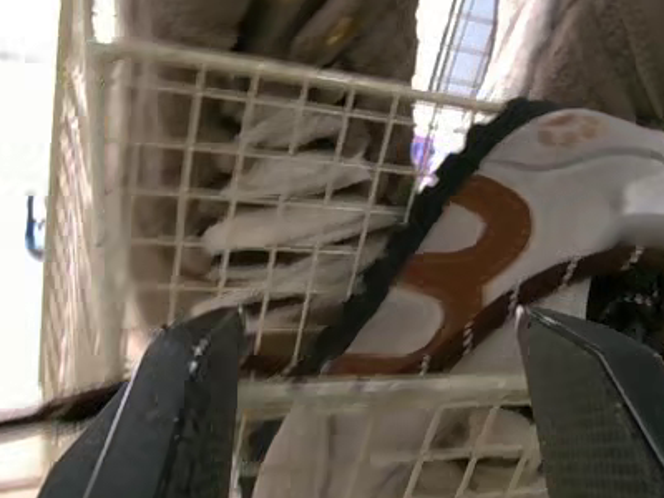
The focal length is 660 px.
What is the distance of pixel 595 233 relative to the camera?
0.160 metres

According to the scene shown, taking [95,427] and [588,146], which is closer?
[95,427]

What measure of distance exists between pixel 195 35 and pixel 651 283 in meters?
0.133

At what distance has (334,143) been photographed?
7.19 inches

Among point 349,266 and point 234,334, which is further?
point 349,266

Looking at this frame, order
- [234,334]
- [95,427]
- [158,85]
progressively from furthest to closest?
[158,85] > [234,334] > [95,427]

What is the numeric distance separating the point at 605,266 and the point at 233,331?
0.105 meters

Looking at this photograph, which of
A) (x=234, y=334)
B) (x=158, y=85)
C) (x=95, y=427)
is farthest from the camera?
(x=158, y=85)

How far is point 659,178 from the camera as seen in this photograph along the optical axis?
167 millimetres

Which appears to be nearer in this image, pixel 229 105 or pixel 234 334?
pixel 234 334

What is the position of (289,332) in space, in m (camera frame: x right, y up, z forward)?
(-0.013, -0.026, 0.201)

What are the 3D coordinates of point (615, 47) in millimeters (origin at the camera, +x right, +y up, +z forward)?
(87, 62, 204)

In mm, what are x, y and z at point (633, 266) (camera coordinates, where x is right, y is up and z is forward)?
(78, -5, 170)

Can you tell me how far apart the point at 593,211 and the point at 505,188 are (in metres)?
0.023

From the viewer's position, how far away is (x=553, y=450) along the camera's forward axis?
88mm

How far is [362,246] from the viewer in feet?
0.650

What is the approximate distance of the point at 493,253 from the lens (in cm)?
16.8

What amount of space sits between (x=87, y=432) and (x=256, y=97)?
112 millimetres

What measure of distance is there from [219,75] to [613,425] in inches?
4.67

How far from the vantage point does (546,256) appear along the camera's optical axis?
0.530 feet

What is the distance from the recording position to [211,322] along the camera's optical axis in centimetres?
8.8

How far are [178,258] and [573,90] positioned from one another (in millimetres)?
135

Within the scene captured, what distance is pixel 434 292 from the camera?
0.567 feet
